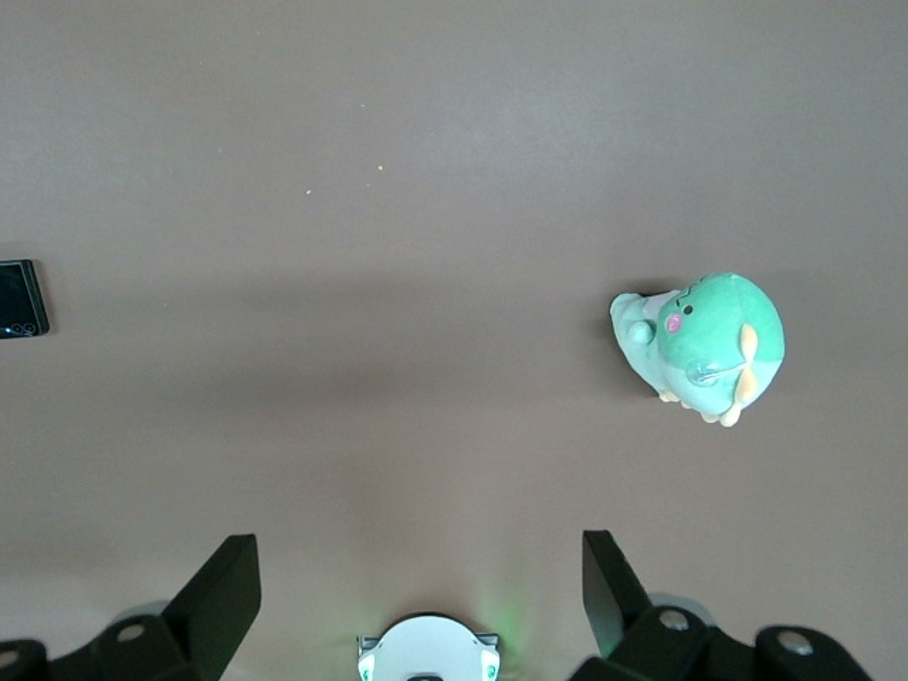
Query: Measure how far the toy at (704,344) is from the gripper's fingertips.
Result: Approximately 36.8 cm.
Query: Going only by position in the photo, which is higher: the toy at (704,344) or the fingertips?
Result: The toy at (704,344).
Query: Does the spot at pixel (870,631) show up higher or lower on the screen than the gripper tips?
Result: Lower.
